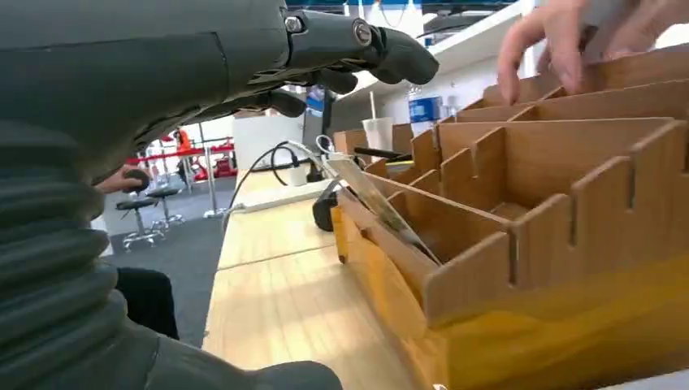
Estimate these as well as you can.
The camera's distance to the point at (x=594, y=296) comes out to 0.131m.
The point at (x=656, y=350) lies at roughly 0.142m from the camera.
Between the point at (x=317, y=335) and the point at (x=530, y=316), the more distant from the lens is the point at (x=317, y=335).
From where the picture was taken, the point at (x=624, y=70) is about 0.187m away.
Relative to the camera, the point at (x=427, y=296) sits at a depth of 0.118m.
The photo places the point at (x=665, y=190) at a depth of 0.126m.
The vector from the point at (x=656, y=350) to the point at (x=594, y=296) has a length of 0.044m.
